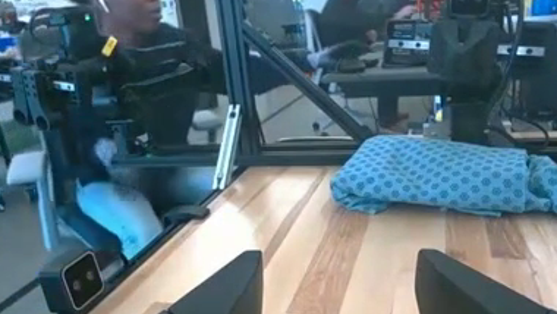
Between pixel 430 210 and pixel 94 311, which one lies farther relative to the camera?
pixel 430 210

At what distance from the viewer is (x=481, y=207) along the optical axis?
53.1 cm

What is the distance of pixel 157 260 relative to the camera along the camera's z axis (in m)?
0.530

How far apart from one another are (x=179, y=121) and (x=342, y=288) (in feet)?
1.979

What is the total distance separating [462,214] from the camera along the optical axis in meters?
0.551

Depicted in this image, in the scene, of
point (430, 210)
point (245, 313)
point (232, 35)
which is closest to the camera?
point (245, 313)

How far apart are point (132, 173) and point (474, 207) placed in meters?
0.613

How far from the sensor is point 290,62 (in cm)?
79.0

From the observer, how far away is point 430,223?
54.0cm

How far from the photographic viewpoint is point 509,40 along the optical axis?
0.549 meters

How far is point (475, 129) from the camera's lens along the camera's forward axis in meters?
0.696

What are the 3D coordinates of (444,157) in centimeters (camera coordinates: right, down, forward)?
(20.8, 0.1, 59.0)

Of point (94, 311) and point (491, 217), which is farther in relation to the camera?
point (491, 217)

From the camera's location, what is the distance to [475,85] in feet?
2.228

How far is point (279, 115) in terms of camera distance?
0.927 m

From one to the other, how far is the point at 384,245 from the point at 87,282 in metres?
0.300

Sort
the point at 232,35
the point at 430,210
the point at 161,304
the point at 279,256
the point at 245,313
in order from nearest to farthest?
1. the point at 245,313
2. the point at 161,304
3. the point at 279,256
4. the point at 430,210
5. the point at 232,35

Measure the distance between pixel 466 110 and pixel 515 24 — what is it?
182 mm

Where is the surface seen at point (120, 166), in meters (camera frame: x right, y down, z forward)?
(-0.293, 0.019, 0.897)

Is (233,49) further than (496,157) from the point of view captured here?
Yes

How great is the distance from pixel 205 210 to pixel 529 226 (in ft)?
1.311

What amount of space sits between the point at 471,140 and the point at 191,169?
1.574 ft

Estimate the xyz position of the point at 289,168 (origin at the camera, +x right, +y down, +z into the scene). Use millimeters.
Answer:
(19, 20, 804)
